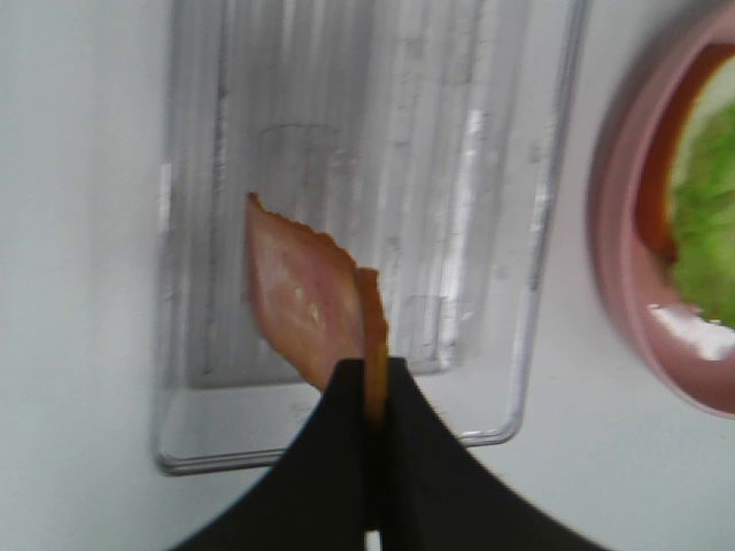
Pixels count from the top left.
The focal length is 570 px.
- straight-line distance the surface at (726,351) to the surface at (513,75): 18 cm
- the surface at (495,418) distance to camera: 27 cm
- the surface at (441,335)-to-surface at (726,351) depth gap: 4 cm
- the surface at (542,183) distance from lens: 25 cm
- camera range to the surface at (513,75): 24 cm
